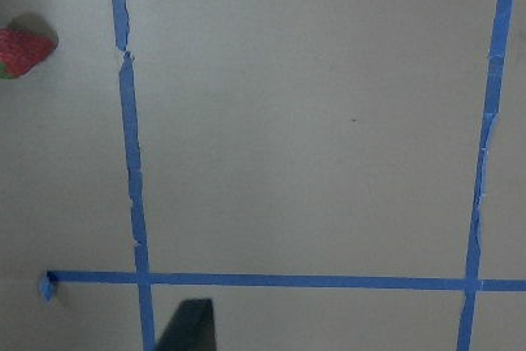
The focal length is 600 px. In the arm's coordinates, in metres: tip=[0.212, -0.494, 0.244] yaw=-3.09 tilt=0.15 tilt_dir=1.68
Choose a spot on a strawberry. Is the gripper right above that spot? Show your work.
Strawberry: pixel (13, 52)
Going straight down, the gripper lands at: (366, 85)
Error right in the picture ≈ -0.214 m
Error up in the picture ≈ 0.034 m
Picture right, in the arm's axes = (cos(yaw), sin(yaw)) = (cos(-3.09), sin(-3.09)) = (-0.999, -0.052)
Picture up, in the arm's axes = (-sin(yaw), cos(yaw)) = (0.052, -0.999)
Move = error right × picture right + error up × picture up = -0.214 × (-0.999, -0.052) + 0.034 × (0.052, -0.999) = (0.216, -0.023) m
Goal = tip + move = (0.212, -0.494) + (0.216, -0.023) = (0.428, -0.517) m
Length of the move = √(0.216² + (-0.023)²) = 0.217 m
Lined up (within 0.02 m)? 0.217 ≥ 0.02, so no
